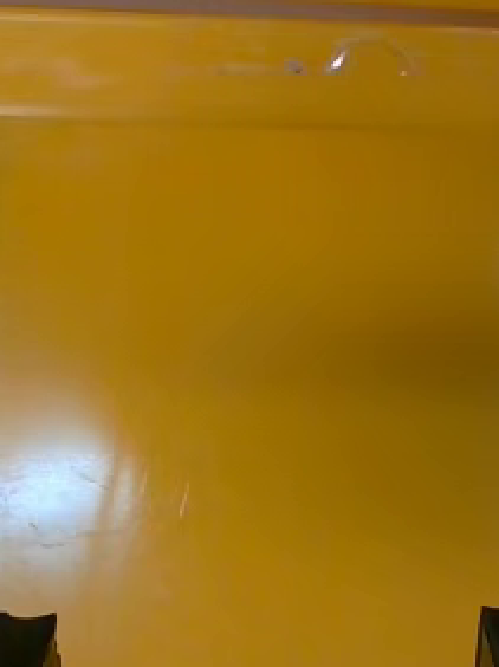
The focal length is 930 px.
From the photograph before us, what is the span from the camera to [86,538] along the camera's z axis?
0.241 meters

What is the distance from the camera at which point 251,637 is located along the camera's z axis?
0.258 metres

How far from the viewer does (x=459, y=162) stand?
191 millimetres

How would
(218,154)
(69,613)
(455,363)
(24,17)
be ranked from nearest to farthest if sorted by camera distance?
(24,17), (218,154), (455,363), (69,613)

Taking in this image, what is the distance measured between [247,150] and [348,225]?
1.09 inches

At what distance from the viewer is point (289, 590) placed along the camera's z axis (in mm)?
250

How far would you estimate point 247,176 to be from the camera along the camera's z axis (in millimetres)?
193

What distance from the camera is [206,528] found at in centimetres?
24.0

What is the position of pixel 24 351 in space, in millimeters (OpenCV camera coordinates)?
(-51, 3, 214)

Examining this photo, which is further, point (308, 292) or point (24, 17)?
point (308, 292)

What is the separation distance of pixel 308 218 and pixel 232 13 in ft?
0.278

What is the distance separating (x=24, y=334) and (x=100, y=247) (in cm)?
2.8

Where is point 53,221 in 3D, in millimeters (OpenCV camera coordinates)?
(-42, -24, 198)

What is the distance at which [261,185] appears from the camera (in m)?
0.194

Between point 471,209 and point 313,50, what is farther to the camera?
point 471,209

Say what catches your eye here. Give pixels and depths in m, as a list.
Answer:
- yellow bin floor (306, 370): 0.216 m

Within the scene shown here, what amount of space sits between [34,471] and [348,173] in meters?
0.105

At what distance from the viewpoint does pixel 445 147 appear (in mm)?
190
